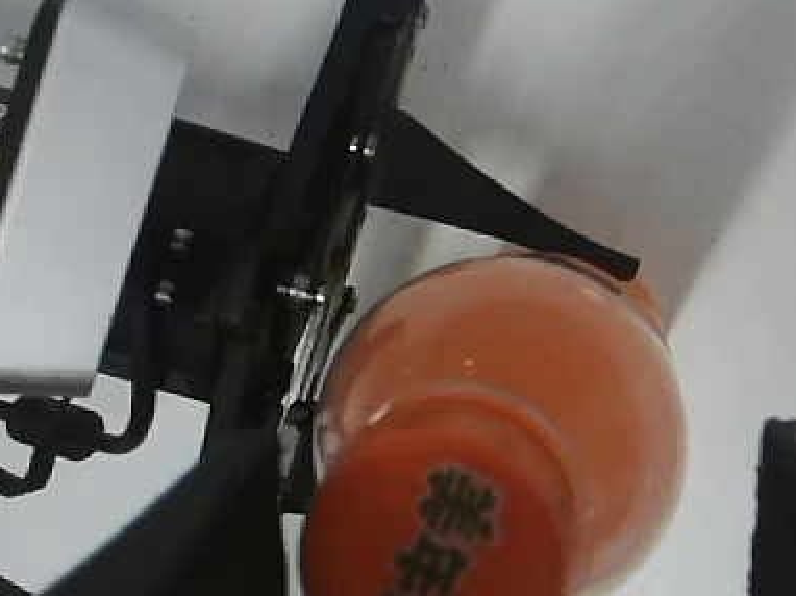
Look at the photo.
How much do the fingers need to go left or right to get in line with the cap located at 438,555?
0.009 metres left to line up with the cap located at 438,555.

